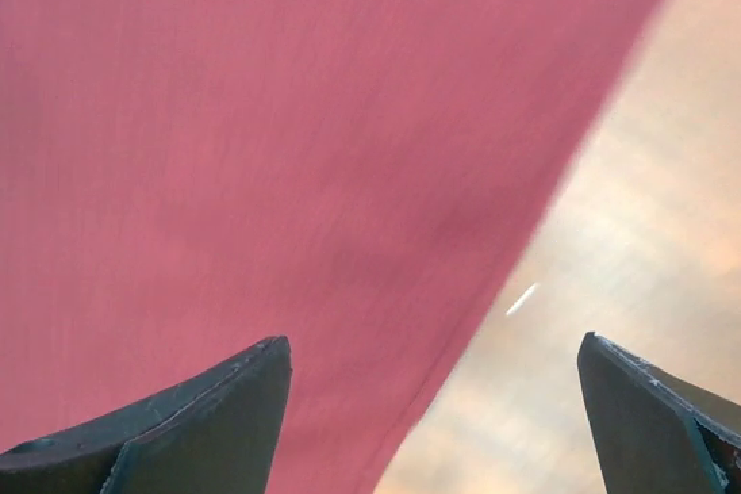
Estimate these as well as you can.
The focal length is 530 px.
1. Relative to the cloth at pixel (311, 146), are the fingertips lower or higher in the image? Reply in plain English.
The fingertips are lower in the image.
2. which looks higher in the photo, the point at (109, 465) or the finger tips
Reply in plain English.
The finger tips are higher in the photo.
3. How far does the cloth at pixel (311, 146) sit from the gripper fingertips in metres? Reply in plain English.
Distance is 0.168 m.
